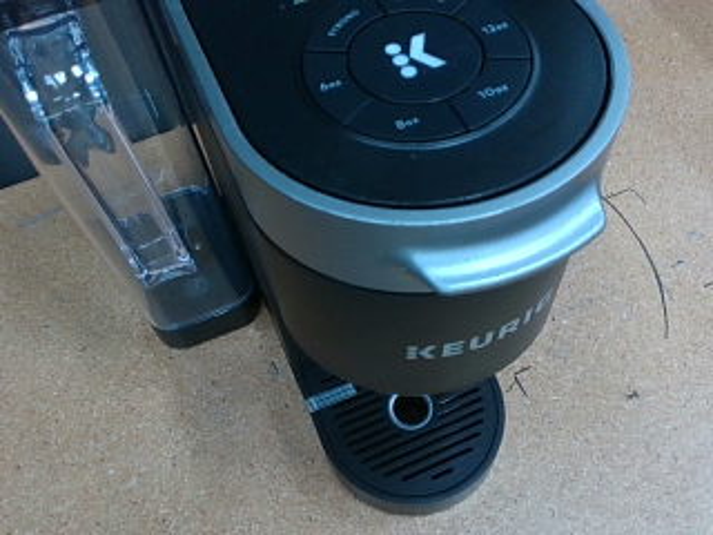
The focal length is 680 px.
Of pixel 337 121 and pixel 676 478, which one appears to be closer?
pixel 337 121

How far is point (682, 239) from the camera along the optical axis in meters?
0.532

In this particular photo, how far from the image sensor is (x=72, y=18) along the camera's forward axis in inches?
10.45

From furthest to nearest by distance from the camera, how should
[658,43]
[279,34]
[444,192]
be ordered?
[658,43], [279,34], [444,192]

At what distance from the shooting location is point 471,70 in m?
0.200

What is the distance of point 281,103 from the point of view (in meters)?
0.196

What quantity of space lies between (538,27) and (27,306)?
0.447 metres

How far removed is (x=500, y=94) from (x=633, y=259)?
372mm

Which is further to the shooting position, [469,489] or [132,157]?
[469,489]

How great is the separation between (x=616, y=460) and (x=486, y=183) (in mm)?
328

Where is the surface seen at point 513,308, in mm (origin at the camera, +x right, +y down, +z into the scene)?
(48, 14, 222)

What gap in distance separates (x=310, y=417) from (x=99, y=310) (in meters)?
0.184

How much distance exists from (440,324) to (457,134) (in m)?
0.061

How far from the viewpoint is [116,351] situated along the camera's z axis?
49.4cm

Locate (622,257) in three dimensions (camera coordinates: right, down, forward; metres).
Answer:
(0.196, -0.007, 0.526)

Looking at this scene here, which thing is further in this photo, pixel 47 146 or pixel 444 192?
pixel 47 146

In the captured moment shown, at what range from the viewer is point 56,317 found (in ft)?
1.676

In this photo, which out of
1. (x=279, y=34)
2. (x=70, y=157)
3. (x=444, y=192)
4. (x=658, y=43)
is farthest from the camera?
(x=658, y=43)

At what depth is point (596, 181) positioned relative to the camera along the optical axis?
7.47 inches

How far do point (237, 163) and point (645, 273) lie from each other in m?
0.410

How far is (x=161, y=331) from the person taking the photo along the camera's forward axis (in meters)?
0.473

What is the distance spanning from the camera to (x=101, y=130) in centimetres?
27.4

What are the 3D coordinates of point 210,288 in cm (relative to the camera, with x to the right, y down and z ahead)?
(-10.5, 1.5, 45.8)
